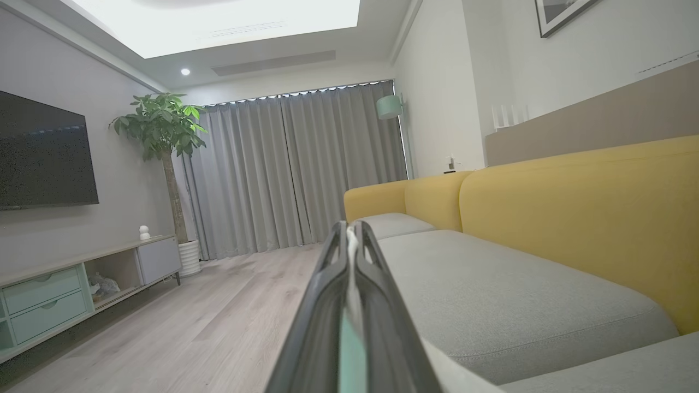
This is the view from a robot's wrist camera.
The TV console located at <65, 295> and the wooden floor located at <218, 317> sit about 0.8 m from each other.
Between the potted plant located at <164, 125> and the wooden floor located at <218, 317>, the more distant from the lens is the potted plant.
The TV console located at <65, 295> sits 1.4 m from the camera.
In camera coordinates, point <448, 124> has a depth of 2.2 m.
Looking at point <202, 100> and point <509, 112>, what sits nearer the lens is point <509, 112>.
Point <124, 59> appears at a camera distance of 2.6 m.
